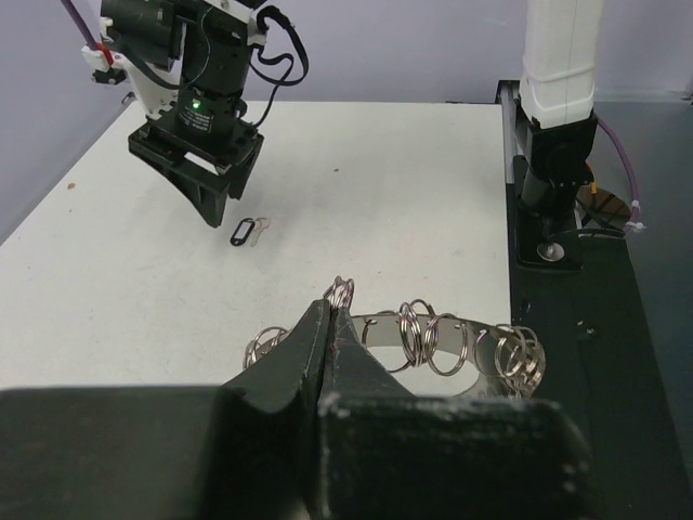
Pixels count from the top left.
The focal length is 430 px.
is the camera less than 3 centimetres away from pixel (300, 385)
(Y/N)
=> N
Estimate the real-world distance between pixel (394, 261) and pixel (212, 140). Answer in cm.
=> 24.4 centimetres
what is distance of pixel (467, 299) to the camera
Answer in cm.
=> 47.0 centimetres
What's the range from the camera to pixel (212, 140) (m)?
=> 0.411 metres
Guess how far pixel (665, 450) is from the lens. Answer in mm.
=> 355 millimetres
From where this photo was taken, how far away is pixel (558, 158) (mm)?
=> 440 millimetres
